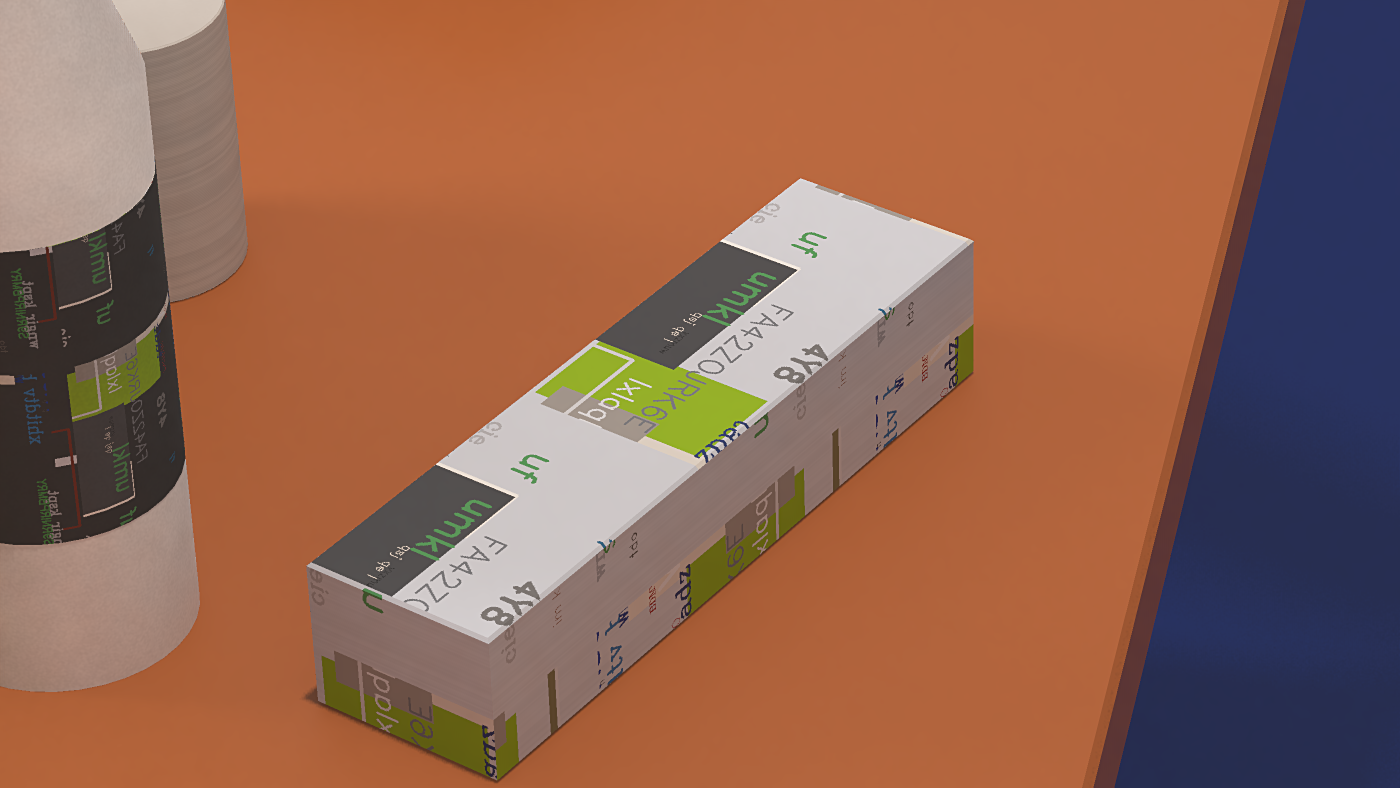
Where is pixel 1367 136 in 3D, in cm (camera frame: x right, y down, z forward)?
(35.4, -13.6, 275.9)

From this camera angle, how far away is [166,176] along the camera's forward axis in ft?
4.084

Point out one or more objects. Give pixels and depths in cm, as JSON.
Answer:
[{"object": "box", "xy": [640, 477], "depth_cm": 113.4}]

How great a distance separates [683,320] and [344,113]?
18.3 cm

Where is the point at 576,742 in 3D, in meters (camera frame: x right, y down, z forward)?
(-0.027, 0.075, 1.120)

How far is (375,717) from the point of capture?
3.688 feet

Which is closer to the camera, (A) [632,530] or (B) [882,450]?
(A) [632,530]

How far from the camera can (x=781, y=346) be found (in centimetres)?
117.5

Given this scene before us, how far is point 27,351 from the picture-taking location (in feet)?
3.572

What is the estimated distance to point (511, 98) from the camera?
1.339 m

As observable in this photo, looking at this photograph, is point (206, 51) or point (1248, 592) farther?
point (1248, 592)

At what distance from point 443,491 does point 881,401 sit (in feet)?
0.390

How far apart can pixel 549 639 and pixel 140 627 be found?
3.76 inches

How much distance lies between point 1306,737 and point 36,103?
136.4 centimetres

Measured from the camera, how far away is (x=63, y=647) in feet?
3.718

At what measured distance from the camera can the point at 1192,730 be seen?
235.0 cm

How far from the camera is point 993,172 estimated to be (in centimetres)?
130.4

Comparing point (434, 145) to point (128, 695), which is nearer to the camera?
point (128, 695)
